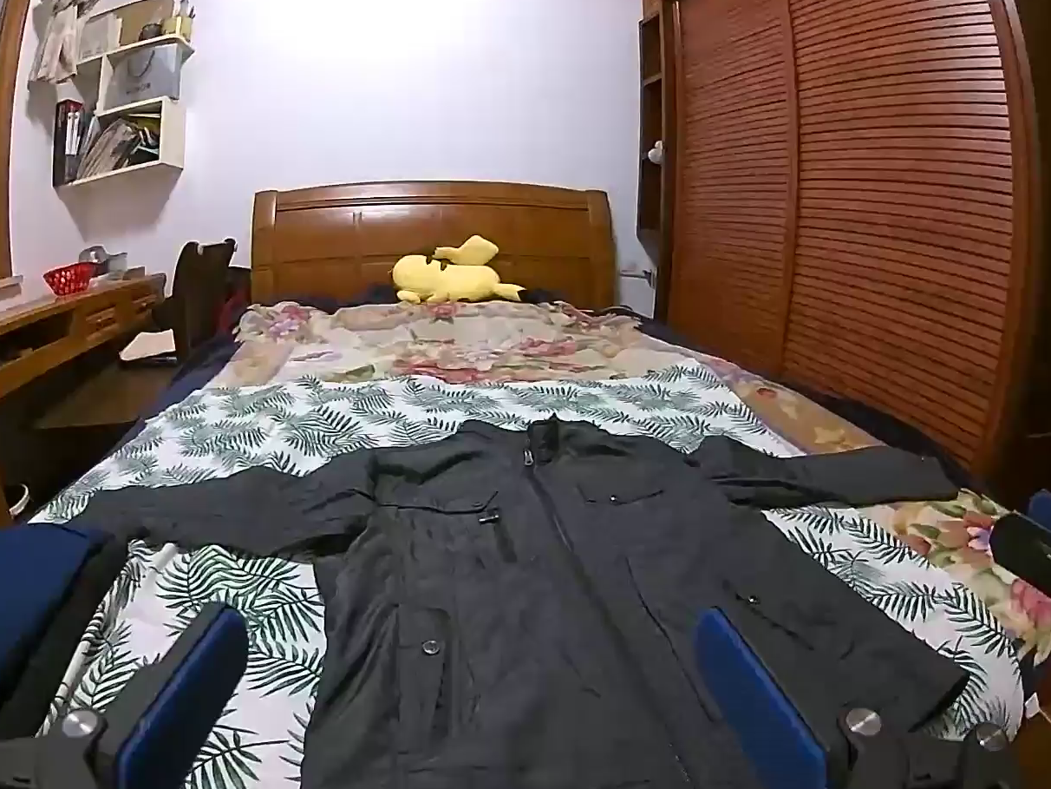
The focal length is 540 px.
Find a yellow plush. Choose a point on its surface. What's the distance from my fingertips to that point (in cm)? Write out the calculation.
Where the fingertips would meet: pixel (472, 595), depth ~ 13.1 cm
Yellow plush: pixel (422, 282), depth ~ 179.2 cm
Forward = object depth - fingertip depth = 179.2 - 13.1 = 166.1 cm
Right of the fingertips ~ -17.8 cm
Down from the fingertips ~ -63.9 cm
Total distance = sqrt(forward**2 + right**2 + down**2) = sqrt(166.1**2 + (-17.8)**2 + (-63.9)**2) = 178.9 cm
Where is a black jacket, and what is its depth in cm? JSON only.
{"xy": [513, 717], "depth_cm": 32.3}
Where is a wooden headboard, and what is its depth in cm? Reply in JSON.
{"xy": [336, 243], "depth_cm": 188.1}
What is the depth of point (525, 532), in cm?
59.0
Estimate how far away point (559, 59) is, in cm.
178.5
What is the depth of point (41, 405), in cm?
117.0
